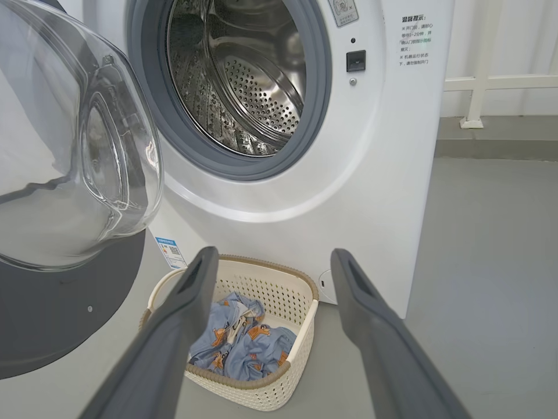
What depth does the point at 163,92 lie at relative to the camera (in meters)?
0.477

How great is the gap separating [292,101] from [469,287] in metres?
0.554

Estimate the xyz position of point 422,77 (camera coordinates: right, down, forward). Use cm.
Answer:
(14.6, -13.5, 30.0)

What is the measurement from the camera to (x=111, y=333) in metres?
0.617

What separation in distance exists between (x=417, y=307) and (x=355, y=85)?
44.1cm

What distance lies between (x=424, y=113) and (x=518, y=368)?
1.425 feet

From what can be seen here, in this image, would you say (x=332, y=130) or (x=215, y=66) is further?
(x=215, y=66)

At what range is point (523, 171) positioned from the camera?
909 millimetres

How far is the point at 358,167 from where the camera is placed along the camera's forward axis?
38.7 centimetres

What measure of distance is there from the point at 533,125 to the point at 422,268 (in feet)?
2.528

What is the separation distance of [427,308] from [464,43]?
88.0 cm

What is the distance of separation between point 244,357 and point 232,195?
271mm

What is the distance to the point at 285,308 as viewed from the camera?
57.4 centimetres

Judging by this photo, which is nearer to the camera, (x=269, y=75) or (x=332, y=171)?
(x=332, y=171)

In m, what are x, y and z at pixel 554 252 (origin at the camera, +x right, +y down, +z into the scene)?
(0.589, 0.091, 0.633)

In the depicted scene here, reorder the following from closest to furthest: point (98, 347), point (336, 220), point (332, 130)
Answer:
point (332, 130) < point (336, 220) < point (98, 347)

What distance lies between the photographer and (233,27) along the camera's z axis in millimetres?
618

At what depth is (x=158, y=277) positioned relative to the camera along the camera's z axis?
741 mm

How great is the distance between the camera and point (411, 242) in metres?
0.424

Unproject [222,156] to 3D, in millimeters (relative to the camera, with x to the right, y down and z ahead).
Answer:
(-100, -95, 512)

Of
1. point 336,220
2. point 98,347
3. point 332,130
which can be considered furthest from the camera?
point 98,347

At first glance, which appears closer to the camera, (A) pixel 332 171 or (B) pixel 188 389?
(A) pixel 332 171

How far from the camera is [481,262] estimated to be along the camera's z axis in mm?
642
